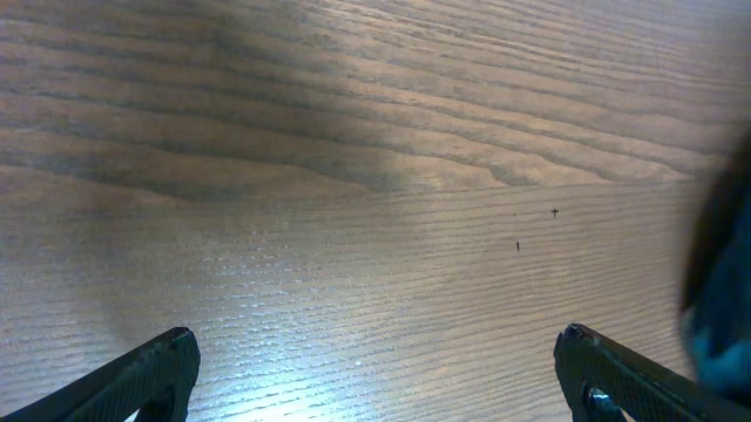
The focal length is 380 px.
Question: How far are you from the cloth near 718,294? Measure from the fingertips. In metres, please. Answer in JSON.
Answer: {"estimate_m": 0.324}

